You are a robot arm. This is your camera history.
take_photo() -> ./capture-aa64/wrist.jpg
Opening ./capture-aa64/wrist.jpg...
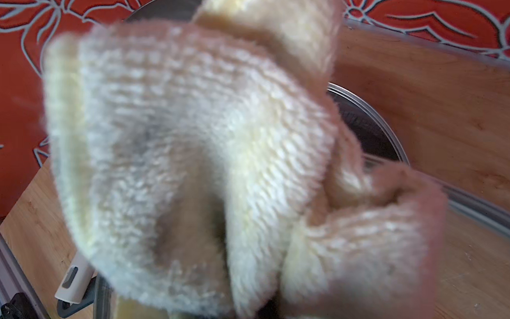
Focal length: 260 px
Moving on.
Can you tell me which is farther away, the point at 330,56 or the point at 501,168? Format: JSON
{"value": "point at 501,168"}

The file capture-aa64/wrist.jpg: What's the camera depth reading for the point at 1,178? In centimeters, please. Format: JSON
{"value_cm": 57.4}

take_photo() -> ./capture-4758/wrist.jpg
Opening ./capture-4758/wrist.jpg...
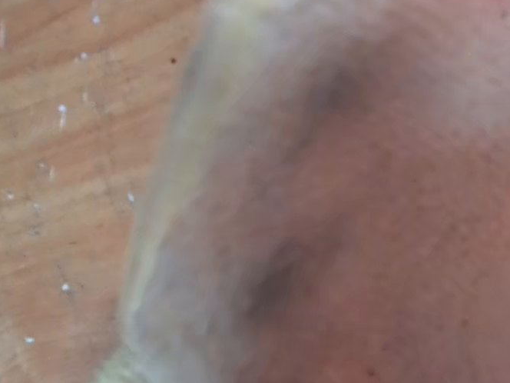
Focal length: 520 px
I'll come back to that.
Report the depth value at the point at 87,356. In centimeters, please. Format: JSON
{"value_cm": 13.9}

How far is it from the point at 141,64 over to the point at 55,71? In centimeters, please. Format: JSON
{"value_cm": 2.0}

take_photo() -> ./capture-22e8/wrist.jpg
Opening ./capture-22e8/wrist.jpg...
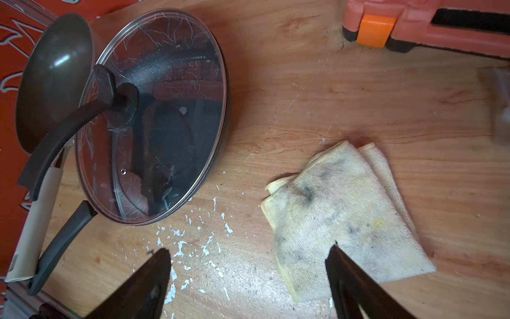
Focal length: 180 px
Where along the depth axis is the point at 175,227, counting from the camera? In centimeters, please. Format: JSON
{"value_cm": 32.7}

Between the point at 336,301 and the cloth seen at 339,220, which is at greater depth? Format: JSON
{"value": "cloth seen at 339,220"}

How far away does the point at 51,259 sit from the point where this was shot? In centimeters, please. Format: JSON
{"value_cm": 28.7}

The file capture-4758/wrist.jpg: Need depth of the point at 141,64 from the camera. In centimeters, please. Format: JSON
{"value_cm": 12.2}

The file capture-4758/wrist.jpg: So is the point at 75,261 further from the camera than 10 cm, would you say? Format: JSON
{"value": true}

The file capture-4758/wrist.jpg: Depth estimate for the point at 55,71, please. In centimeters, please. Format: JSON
{"value_cm": 13.0}

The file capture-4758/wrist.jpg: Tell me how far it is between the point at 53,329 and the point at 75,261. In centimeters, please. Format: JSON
{"value_cm": 1.7}

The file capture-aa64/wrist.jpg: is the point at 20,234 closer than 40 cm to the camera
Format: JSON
{"value": false}

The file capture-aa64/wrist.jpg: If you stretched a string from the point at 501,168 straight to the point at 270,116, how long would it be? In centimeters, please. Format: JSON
{"value_cm": 43.8}

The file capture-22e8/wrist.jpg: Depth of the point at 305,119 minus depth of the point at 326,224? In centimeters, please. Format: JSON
{"value_cm": 4.5}

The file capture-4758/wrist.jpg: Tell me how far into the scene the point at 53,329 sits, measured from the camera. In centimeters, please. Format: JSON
{"value_cm": 14.1}

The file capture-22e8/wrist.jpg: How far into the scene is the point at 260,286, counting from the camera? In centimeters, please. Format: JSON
{"value_cm": 25.9}

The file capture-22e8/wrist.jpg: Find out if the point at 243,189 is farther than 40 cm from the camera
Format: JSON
{"value": false}

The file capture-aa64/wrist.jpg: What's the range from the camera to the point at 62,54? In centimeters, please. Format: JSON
{"value_cm": 4.8}

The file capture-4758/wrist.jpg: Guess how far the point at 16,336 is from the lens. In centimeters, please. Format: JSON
{"value_cm": 14.5}

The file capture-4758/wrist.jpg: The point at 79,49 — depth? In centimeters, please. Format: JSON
{"value_cm": 12.7}

